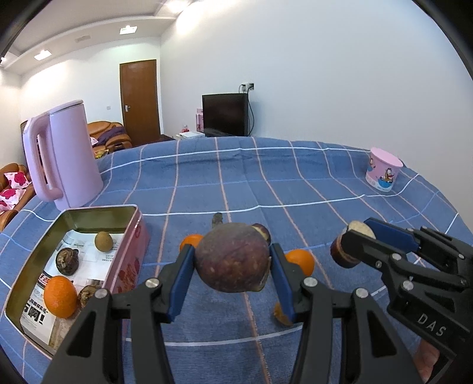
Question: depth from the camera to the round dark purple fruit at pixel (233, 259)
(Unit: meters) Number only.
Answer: 0.095

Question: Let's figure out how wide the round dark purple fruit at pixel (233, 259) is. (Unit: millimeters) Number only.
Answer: 47

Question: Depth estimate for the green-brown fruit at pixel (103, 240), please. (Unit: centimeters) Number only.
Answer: 18.0

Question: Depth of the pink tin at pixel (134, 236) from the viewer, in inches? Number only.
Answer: 6.8

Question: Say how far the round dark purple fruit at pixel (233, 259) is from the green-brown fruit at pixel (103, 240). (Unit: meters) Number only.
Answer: 0.182

